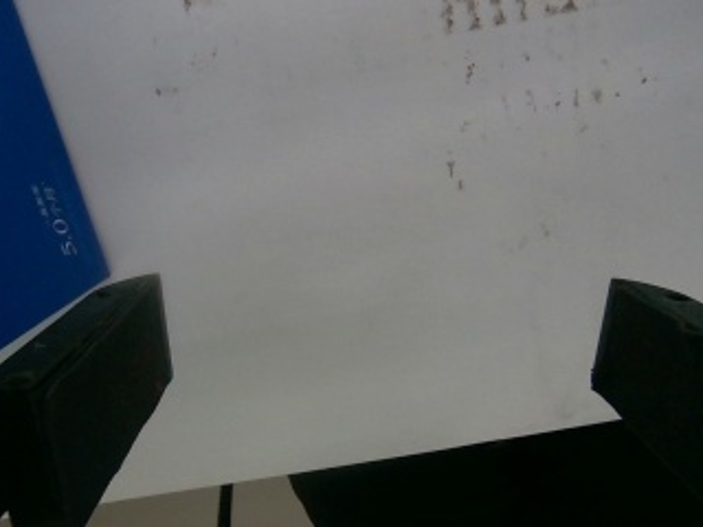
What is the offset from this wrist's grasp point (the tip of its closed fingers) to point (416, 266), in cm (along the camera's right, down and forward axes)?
(2.9, -0.6, 13.9)

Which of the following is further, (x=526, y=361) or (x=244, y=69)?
(x=526, y=361)

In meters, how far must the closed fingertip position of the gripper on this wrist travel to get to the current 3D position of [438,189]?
0.141

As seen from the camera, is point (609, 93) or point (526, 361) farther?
point (526, 361)

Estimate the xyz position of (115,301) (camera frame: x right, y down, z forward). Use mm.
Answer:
(-42, 7, 83)

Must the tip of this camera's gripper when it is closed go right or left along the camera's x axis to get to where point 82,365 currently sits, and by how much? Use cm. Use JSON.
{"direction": "left", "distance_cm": 4.3}

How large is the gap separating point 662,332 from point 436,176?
169 millimetres

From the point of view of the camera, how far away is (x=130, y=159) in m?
0.229

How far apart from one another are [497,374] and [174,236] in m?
0.192

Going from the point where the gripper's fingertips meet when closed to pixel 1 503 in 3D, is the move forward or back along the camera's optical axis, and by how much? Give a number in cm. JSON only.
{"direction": "back", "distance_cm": 5.5}

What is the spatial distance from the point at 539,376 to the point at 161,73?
25.5 cm

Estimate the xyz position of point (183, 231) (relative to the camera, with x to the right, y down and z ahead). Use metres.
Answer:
(-0.086, -0.016, 0.240)

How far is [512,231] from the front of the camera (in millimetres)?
250

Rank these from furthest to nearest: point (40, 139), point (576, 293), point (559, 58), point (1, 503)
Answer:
point (576, 293)
point (559, 58)
point (40, 139)
point (1, 503)

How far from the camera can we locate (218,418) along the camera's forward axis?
0.889 feet

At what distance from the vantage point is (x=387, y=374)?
269 millimetres

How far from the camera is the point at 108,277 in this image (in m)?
0.244

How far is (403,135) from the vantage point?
233mm

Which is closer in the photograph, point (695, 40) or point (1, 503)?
point (1, 503)

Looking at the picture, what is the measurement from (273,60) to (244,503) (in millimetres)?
1100

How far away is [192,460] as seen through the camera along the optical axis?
10.92 inches

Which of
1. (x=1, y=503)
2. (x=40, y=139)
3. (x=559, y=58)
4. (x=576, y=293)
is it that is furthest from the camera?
(x=576, y=293)

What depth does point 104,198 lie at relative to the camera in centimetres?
23.3

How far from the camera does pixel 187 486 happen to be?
0.282 metres

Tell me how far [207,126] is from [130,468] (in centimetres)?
20.4

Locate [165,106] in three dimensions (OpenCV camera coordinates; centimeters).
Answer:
(-8.9, -7.5, 22.3)

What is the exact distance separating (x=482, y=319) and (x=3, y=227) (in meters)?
0.225
